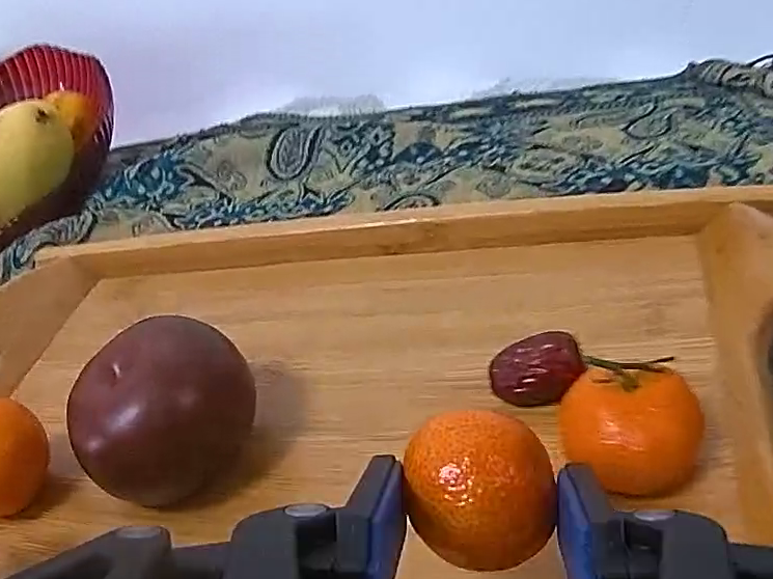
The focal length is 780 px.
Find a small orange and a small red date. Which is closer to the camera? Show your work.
Small orange: pixel (476, 469), depth ≈ 13.2 cm
Small red date: pixel (533, 370), depth ≈ 23.8 cm
Comparison: 13.2 < 23.8
Closer: small orange
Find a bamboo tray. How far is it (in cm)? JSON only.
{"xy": [366, 324], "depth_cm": 29.8}
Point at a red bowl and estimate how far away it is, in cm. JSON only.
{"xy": [37, 71], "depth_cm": 55.2}
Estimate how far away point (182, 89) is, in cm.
68.1
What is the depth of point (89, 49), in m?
0.667
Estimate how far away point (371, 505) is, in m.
0.113
